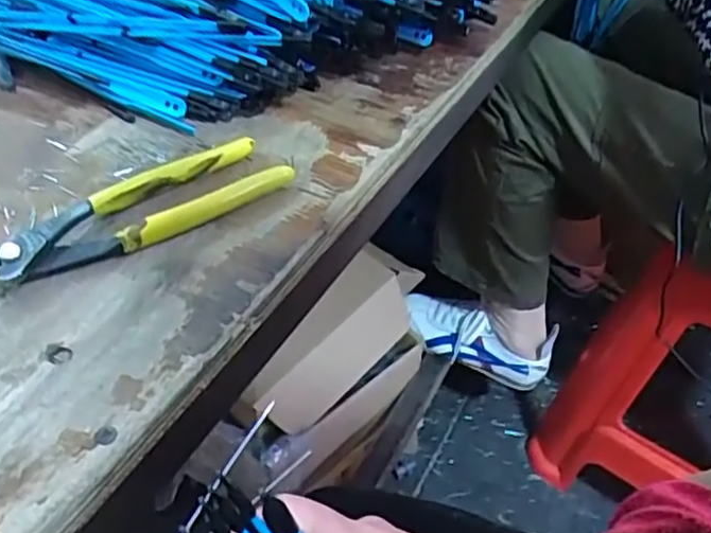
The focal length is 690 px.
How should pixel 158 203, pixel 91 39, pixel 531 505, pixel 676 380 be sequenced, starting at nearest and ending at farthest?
pixel 158 203
pixel 91 39
pixel 531 505
pixel 676 380

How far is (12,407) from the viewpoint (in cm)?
28.2

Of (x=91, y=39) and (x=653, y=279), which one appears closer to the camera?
(x=91, y=39)

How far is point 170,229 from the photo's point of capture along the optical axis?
0.36 m

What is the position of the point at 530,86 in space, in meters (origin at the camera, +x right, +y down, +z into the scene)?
(0.192, -0.199, 0.755)

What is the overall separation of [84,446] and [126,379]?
34 mm

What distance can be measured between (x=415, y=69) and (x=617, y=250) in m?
0.79

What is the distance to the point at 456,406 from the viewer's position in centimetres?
126.2

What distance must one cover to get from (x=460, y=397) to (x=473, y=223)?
1.628 ft

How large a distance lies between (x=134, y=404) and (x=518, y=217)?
2.195 feet

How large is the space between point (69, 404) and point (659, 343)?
0.78m

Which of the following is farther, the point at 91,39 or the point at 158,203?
the point at 91,39

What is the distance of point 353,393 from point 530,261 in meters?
0.31

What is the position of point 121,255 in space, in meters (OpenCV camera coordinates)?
(-0.119, -0.005, 0.349)

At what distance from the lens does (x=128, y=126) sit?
0.44 metres

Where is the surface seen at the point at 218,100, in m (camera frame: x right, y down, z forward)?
(-0.089, -0.108, 0.444)

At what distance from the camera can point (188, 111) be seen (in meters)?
0.45

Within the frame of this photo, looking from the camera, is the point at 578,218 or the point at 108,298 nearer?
the point at 108,298

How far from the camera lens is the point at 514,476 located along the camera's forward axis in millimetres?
1159

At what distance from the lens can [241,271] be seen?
345 millimetres

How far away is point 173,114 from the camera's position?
0.45 metres

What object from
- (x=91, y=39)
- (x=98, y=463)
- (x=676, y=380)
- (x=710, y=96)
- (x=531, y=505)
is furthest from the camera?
(x=676, y=380)

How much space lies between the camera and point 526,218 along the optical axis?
0.87m
